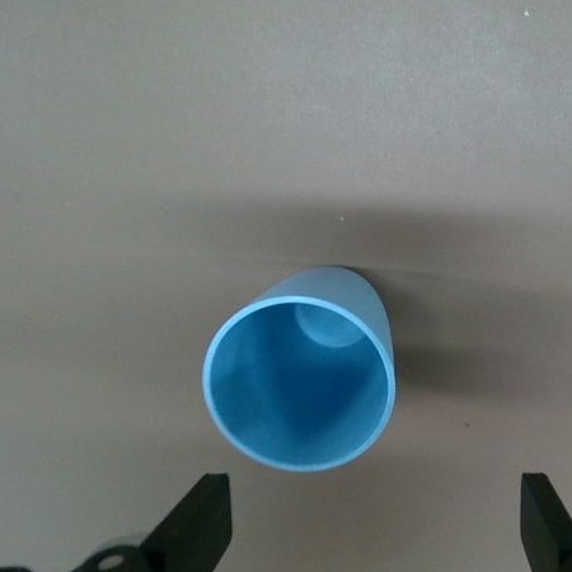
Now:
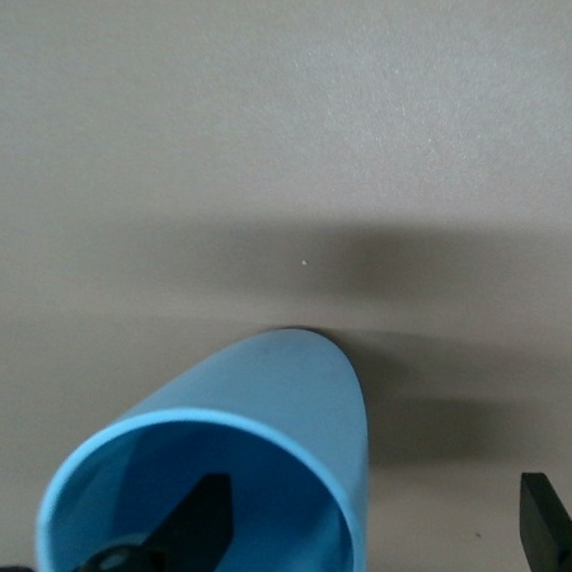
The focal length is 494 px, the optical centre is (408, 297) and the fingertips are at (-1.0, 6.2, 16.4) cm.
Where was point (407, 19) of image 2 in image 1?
[418, 40]
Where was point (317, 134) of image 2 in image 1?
[352, 125]
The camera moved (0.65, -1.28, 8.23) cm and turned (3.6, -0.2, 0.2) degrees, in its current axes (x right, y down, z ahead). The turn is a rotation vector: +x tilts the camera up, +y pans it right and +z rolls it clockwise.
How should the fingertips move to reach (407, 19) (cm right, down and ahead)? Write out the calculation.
In image 1: (418, 40)
Lens distortion: small
Corrected for the turn = (418, 40) rotated by (-3.6, 0.2, -0.2) degrees = (419, 78)
Shift in y = 78 − 19 = 59 px
Pixels from centre = 78 − 297 = -219 px
Depth = (focal length × move down − pixels from centre × move ahead) / shift = (494 × (-1.28) − (-219) × 8.23) / 59 = (-632.32 − (-1802.37)) / 59 = 1170.05 / 59 = 19.8 cm
Right of the camera ≈ 0.0 cm
Down from the camera ≈ -11.3 cm
Offset = (right, down, depth) − fingertips = (0.0, -11.3, 19.8) − (-1.0, 6.2, 16.4) = (1.0, -17.5, 3.4) cm
Between the fingers? no
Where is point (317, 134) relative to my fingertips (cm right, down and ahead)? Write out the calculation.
In image 1: (352, 125)
Lens distortion: small
Corrected for the turn = (352, 125) rotated by (-3.6, 0.2, -0.2) degrees = (354, 159)
Shift in x = 354 − 317 = 37 px
Pixels from centre = 354 − 408 = -54 px
Depth = (focal length × move right − pixels from centre × move ahead) / shift = (494 × 0.65 − (-54) × 8.23) / 37 = (321.1 − (-444.42)) / 37 = 765.52 / 37 = 20.7 cm
Right of the camera = (x − centre x) × depth / focal length = (317 − 408) × 20.7 / 494 = -3.8 cm
Down from the camera = (y − centre y) × depth / focal length = (134 − 297) × 20.7 / 494 = -6.8 cm
Offset = (right, down, depth) − fingertips = (-3.8, -6.8, 20.7) − (-1.0, 6.2, 16.4) = (-2.8, -13.0, 4.3) cm
Between the fingers? no
